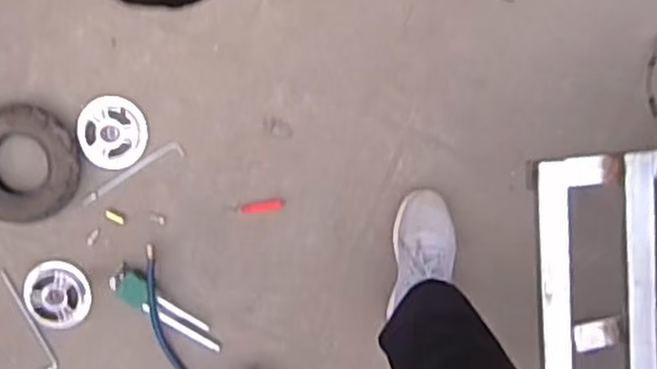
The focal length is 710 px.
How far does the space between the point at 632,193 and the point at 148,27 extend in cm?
75.1

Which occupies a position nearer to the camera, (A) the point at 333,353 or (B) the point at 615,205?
(B) the point at 615,205

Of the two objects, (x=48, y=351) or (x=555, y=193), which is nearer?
(x=555, y=193)

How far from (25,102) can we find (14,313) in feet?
1.193

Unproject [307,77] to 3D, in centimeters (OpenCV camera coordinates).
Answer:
(-3.4, -17.0, 113.0)

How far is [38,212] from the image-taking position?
3.649ft

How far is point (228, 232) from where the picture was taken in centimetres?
116.5

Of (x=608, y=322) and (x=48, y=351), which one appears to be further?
(x=48, y=351)

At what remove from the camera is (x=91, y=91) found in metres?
1.131

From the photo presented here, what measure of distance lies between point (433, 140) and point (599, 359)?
40.0 cm

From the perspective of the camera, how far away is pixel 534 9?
1130 millimetres

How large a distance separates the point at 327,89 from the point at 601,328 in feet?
1.745

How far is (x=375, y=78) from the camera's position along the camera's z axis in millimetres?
1127

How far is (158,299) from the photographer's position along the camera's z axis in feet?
3.841

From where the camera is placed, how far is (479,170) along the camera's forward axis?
3.829ft

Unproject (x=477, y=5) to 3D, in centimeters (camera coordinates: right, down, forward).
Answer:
(23.3, -28.1, 112.5)

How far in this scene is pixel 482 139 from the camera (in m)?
1.161

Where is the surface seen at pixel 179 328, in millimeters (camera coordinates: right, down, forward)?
(-248, 238, 1181)

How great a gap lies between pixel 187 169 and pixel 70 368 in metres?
0.400

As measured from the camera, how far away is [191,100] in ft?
3.715

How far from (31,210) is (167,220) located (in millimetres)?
213
